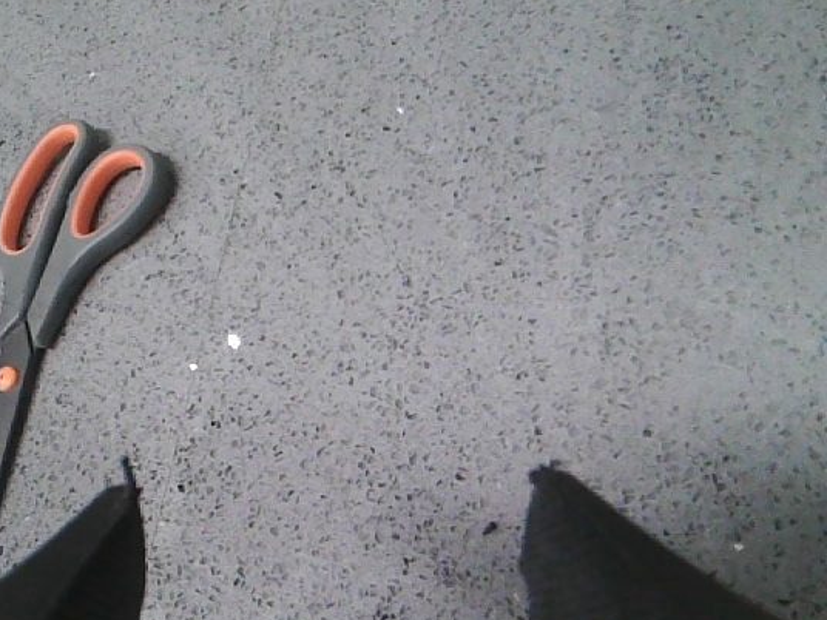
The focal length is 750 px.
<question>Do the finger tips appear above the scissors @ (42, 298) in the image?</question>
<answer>no</answer>
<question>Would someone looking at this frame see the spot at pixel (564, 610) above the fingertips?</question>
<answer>no</answer>
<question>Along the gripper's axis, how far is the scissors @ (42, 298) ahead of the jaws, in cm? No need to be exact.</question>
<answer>19</answer>
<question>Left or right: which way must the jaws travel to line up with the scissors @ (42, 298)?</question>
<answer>left</answer>
